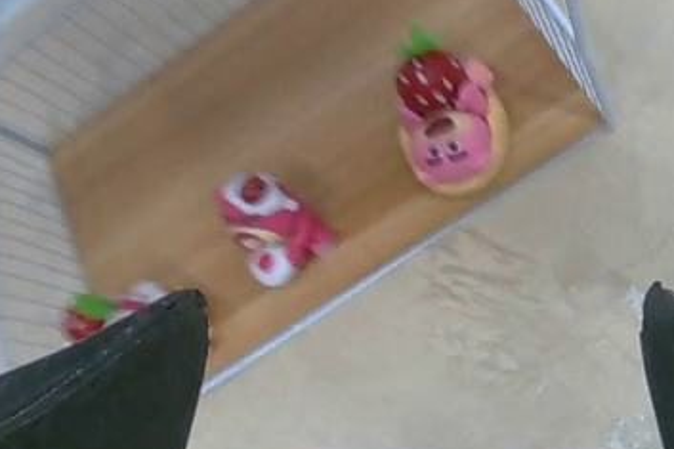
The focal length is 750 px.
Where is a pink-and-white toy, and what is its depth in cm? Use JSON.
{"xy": [273, 226], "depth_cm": 34.6}
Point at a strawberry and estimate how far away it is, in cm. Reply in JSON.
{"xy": [432, 77], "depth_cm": 33.3}
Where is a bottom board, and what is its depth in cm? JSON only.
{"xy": [287, 92], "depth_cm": 42.2}
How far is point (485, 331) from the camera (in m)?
0.36
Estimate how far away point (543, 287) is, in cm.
35.4
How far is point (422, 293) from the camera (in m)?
0.37
